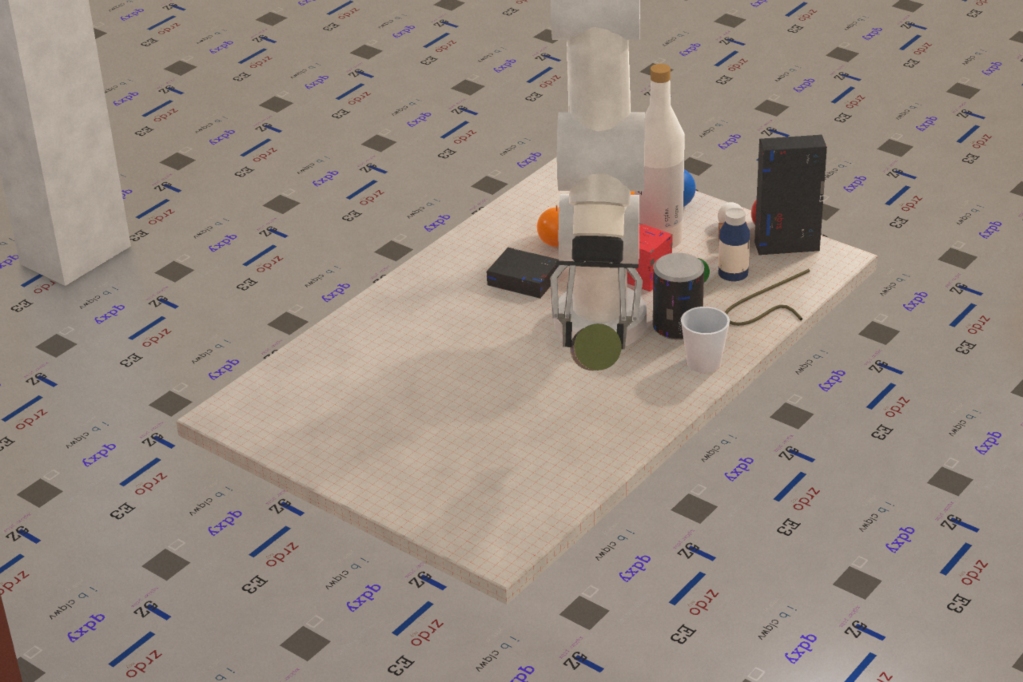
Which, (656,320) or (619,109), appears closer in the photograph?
(619,109)

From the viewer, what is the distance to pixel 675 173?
302.9cm

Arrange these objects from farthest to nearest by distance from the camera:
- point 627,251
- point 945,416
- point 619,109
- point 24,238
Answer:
point 24,238 → point 945,416 → point 627,251 → point 619,109

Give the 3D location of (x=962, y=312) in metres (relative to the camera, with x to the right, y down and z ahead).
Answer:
(0.959, -0.060, 4.197)

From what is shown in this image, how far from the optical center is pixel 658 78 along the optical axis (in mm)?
2951

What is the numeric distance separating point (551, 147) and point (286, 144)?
0.654 m

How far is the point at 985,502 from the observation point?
3694mm

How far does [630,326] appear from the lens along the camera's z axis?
2.878m

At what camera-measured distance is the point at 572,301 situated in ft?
9.622

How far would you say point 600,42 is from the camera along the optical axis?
100.07 inches

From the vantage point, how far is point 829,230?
4476 mm

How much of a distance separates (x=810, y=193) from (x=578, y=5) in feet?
2.150

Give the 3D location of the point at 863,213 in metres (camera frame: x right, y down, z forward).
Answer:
(0.807, -0.292, 4.529)

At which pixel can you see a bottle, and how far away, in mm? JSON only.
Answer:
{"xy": [595, 347], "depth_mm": 2513}

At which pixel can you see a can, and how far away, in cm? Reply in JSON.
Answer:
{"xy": [675, 291], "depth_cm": 285.1}

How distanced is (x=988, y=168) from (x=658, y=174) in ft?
6.204

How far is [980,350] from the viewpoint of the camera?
408.5 cm

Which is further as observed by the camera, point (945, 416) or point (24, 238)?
point (24, 238)

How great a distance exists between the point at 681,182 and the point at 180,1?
112.69 inches
